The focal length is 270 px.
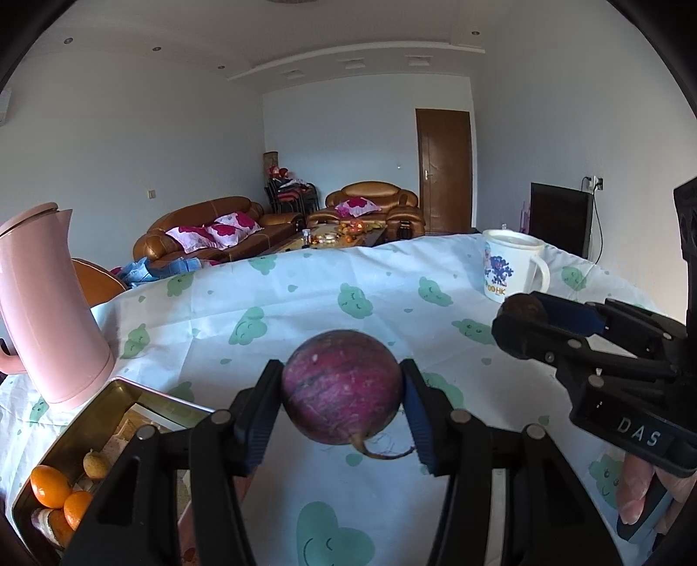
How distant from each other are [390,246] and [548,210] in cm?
164.3

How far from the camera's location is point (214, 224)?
2605mm

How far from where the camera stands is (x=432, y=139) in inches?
136.52

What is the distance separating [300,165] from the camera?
4.072 m

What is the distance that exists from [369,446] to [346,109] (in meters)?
4.600

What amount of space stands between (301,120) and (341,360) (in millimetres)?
4760

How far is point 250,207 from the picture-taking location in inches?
134.11

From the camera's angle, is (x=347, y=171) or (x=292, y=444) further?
(x=347, y=171)

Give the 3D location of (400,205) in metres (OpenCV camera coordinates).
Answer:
(0.832, -1.293, 3.514)

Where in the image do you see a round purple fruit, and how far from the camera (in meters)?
[342,385], 0.091 meters

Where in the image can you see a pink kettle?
(42, 304)

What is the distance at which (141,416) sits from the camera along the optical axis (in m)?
0.179

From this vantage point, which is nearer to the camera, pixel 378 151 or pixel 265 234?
pixel 265 234

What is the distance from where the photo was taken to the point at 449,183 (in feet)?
12.174

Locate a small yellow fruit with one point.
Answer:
(96, 463)

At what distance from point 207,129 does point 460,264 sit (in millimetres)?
3707

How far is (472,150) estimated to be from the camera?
338.0 cm

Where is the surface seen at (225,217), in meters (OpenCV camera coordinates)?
(-1.307, -0.914, 2.729)

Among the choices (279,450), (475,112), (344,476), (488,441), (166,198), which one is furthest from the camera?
(475,112)

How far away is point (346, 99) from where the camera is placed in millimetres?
3444

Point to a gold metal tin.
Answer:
(93, 418)
